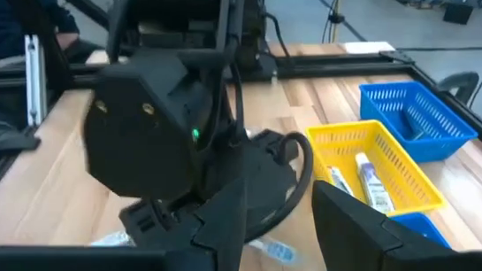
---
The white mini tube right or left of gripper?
right
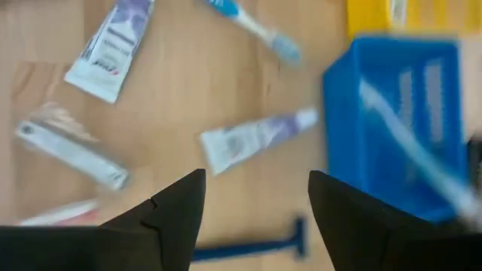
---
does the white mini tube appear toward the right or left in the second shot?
left
